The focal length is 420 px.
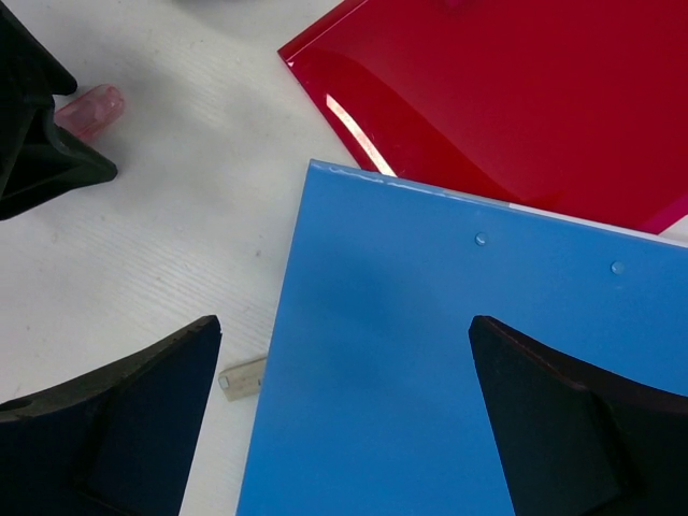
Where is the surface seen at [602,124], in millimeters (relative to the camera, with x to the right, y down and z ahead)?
(165, -89, 272)

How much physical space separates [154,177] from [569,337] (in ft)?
0.96

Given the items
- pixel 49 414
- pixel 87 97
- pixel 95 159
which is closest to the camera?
pixel 49 414

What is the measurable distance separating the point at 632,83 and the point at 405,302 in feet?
0.67

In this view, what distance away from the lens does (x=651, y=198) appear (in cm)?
27.4

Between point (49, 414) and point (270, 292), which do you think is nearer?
point (49, 414)

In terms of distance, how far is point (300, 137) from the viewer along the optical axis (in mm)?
282

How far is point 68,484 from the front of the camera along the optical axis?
69 mm

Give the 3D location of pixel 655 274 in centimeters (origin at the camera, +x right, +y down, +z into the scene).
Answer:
(19.0, 0.8, 26.0)

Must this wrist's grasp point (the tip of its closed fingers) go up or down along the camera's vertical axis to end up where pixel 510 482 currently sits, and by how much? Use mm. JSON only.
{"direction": "down", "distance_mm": 38}

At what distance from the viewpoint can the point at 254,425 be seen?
26.6cm

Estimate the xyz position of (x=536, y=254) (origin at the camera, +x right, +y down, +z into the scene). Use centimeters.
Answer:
(11.7, -0.4, 26.2)

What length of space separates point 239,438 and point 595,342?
242 millimetres

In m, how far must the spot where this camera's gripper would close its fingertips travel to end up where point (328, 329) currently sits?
0.12

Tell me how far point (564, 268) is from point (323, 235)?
0.498 feet

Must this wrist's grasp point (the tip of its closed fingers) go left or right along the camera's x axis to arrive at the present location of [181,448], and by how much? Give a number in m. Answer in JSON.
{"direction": "left", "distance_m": 0.044}

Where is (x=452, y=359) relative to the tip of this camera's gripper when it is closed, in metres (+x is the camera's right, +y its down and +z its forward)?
(0.067, 0.039, 0.118)

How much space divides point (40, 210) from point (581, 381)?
13.30 inches

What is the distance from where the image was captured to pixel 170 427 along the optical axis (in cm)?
10.7

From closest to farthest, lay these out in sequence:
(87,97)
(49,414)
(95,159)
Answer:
(49,414) → (95,159) → (87,97)

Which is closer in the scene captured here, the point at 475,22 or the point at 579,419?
the point at 579,419

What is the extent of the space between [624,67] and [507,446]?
0.884 ft

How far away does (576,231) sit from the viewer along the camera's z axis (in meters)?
0.26

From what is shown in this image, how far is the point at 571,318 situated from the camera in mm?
263

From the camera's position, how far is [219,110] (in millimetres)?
284

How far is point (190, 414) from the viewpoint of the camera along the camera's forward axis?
0.12 metres

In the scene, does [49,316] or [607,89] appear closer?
[607,89]
